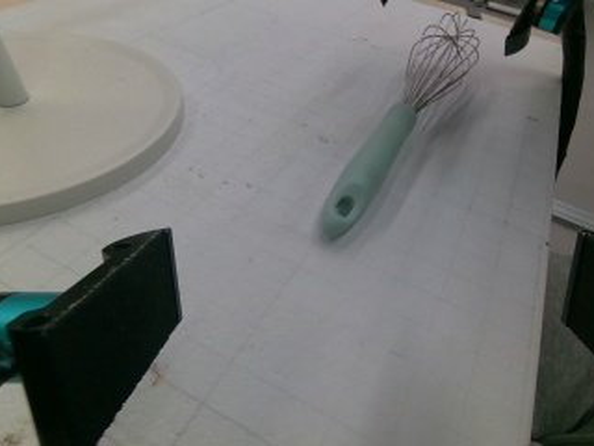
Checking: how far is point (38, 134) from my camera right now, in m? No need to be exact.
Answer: About 0.25 m from the camera.
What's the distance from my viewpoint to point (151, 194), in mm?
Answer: It's 239 mm away.
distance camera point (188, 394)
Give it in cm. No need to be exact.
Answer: Depth: 16 cm.
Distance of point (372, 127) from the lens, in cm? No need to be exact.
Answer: I'd say 31 cm.
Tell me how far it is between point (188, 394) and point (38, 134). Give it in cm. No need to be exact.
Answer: Roughly 19 cm.
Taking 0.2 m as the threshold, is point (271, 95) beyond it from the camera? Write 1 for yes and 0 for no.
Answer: 1
